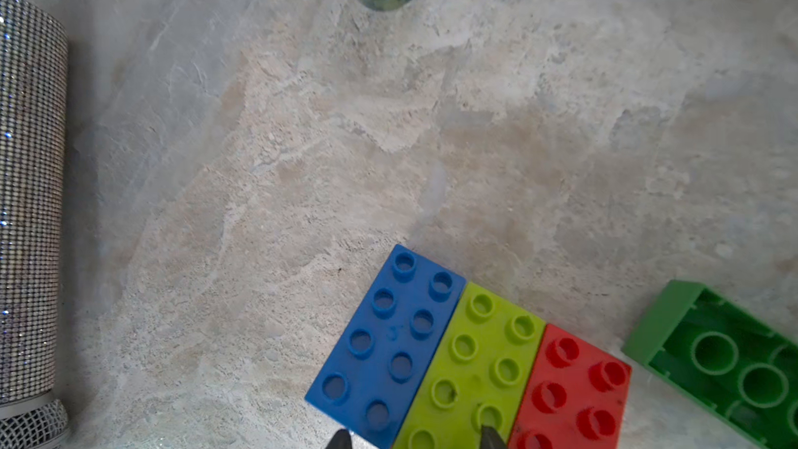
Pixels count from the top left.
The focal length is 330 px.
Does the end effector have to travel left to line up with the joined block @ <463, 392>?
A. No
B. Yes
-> A.
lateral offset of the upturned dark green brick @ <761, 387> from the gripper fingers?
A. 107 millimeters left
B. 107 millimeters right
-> B.
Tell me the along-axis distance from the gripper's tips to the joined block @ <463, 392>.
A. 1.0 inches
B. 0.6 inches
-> B.
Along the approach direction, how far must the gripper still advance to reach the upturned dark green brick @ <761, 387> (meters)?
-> 0.012 meters.
